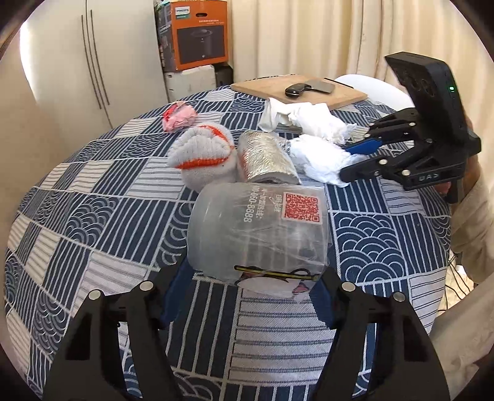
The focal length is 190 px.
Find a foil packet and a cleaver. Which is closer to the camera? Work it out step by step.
Foil packet: pixel (265, 160), depth ≈ 13.9 cm
Cleaver: pixel (309, 88), depth ≈ 38.6 cm
Compare the depths: 13.9 < 38.6
Closer: foil packet
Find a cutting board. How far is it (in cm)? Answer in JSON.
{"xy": [340, 93], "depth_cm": 41.3}
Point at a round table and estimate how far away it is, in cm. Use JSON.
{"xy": [93, 216], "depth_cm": 17.0}
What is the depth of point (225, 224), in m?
0.091
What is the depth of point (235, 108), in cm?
34.0
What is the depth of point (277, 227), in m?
0.087
